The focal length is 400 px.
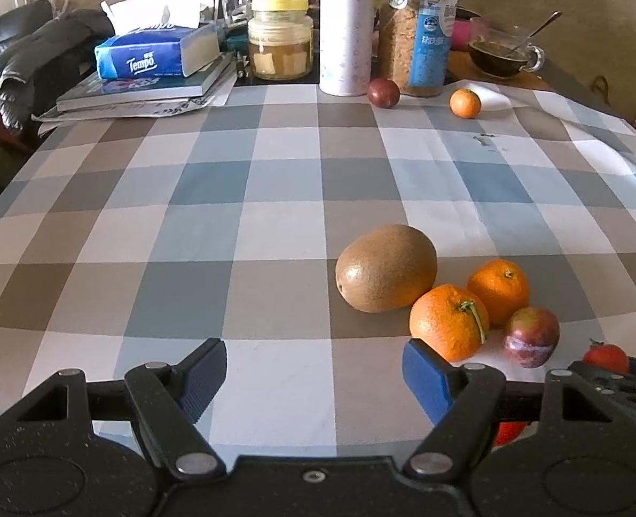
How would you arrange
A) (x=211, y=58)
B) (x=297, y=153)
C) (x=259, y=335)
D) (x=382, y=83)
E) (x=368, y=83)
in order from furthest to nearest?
(x=211, y=58) → (x=368, y=83) → (x=382, y=83) → (x=297, y=153) → (x=259, y=335)

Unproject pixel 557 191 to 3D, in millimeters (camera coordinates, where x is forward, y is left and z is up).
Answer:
(341, -239, 66)

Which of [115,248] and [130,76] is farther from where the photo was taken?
[130,76]

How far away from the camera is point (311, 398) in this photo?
0.667 ft

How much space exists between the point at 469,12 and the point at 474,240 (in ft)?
3.498

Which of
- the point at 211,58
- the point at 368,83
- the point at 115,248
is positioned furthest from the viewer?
the point at 211,58

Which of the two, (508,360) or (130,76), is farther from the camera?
(130,76)

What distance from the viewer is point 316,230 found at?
295 millimetres

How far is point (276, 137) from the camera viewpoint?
39.2 cm

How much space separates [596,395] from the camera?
0.075m

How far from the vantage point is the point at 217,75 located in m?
0.513

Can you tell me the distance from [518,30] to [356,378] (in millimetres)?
557

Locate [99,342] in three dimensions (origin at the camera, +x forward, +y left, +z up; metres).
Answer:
(0.221, 0.138, -0.054)

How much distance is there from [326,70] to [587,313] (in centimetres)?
39.4

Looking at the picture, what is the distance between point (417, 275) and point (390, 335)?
41 millimetres

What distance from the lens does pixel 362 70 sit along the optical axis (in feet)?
1.476

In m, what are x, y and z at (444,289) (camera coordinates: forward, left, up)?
(0.212, -0.069, -0.017)

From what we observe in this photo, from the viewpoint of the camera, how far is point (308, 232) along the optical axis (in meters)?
0.293

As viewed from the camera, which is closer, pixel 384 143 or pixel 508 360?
pixel 508 360

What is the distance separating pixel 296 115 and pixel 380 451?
362 millimetres

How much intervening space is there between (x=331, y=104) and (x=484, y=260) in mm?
276

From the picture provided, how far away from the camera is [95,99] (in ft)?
1.513

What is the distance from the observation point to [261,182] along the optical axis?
1.104 feet
